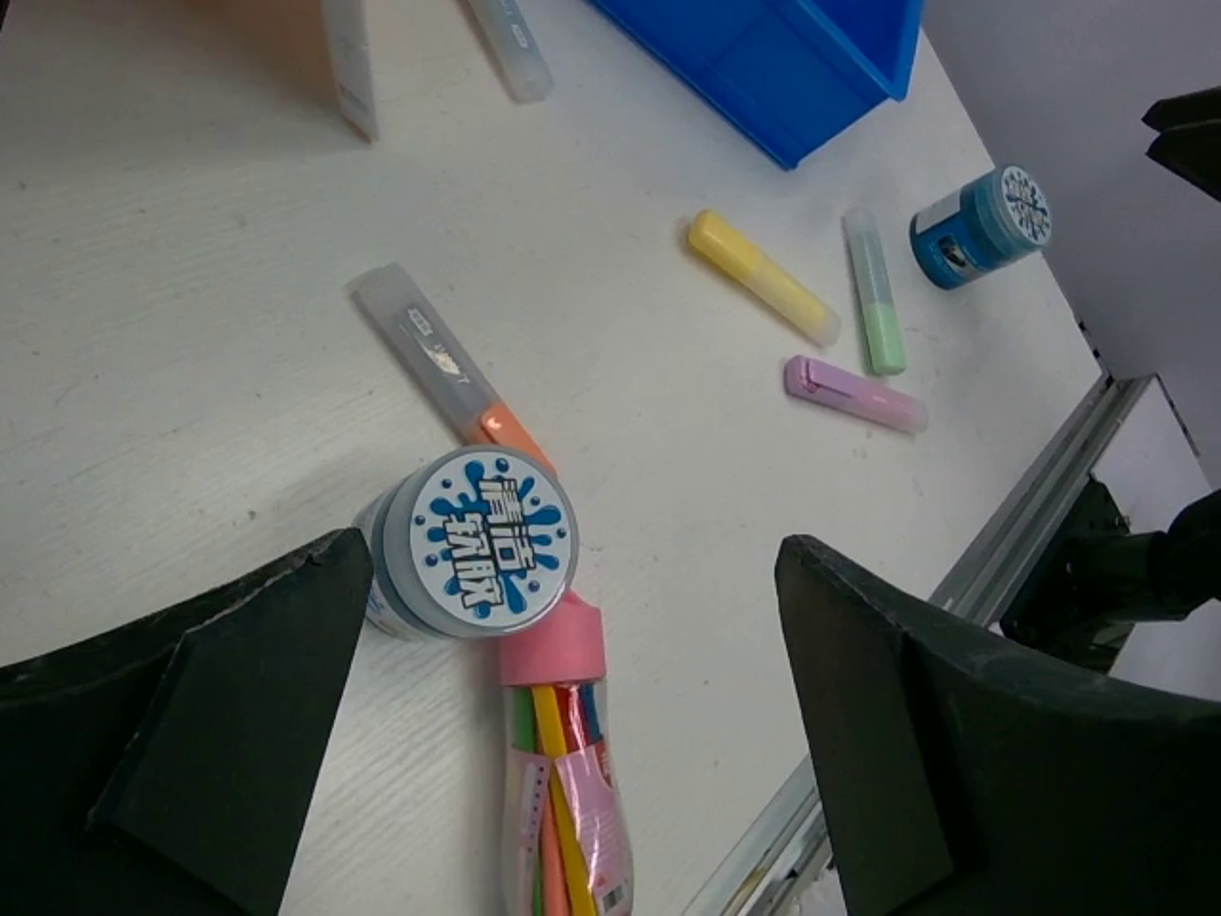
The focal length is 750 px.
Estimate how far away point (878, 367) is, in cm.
47.8
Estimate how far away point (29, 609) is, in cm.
23.4
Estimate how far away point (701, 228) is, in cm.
41.2
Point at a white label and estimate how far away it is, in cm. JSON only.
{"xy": [935, 214], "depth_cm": 53.5}
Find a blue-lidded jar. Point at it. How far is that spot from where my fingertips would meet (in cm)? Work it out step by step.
Where the fingertips would meet: at (569, 549), depth ≈ 14.9 cm
Blue-lidded jar: at (989, 224), depth ≈ 50.1 cm
Forward = object depth - fingertip depth = 50.1 - 14.9 = 35.2 cm
Right of the fingertips ≈ 27.1 cm
Down from the fingertips ≈ -17.9 cm
Distance = √(forward² + right² + down²) = √(35.2² + 27.1² + (-17.9)²) = 47.9 cm
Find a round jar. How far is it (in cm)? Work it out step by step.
Position in the image: (472, 539)
Edge pixels: (456, 450), (479, 636)
Apparent span = √((479 - 456)² + (636 - 450)²) = 187 px
Real span ≈ 6.1 cm
Distance = focal length · real span / apparent span = 750 · 6.1 / 187 = 24.5 cm
